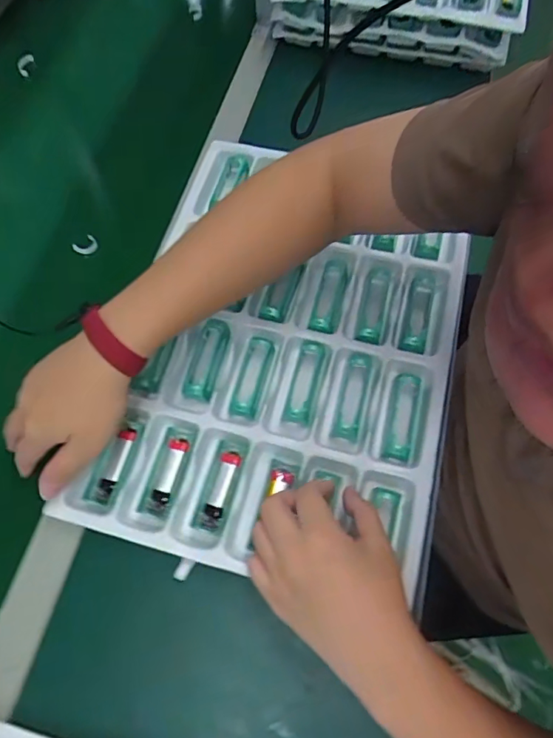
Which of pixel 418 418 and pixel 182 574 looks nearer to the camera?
pixel 182 574

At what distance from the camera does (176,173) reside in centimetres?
77.3

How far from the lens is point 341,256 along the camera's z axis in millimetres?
528

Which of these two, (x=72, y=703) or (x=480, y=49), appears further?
(x=480, y=49)

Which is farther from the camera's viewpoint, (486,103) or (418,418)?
(418,418)

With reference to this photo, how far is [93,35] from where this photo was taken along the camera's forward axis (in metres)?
1.132

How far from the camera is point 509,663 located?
104.1cm

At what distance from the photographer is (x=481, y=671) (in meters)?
1.031

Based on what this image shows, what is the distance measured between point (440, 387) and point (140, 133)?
0.574 meters

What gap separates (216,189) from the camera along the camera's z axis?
587 mm

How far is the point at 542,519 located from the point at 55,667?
37.9cm

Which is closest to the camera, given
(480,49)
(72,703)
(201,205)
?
(72,703)

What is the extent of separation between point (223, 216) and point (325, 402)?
0.634 feet

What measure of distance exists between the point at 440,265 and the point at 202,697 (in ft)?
1.490

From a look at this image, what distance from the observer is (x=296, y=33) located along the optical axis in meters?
0.681

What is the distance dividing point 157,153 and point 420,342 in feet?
1.697

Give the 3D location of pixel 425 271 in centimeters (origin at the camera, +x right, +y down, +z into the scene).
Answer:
(15.8, -10.4, 52.2)

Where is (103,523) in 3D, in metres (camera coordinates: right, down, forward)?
(-0.150, 0.134, 0.425)

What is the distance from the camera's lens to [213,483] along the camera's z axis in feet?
1.426

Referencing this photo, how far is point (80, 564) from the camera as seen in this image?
16.45 inches

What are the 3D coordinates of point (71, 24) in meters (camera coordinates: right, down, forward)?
(-0.417, -0.700, 1.001)

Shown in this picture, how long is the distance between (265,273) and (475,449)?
0.242 m

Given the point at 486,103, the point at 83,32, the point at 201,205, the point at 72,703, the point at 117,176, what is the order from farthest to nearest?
1. the point at 83,32
2. the point at 117,176
3. the point at 201,205
4. the point at 72,703
5. the point at 486,103
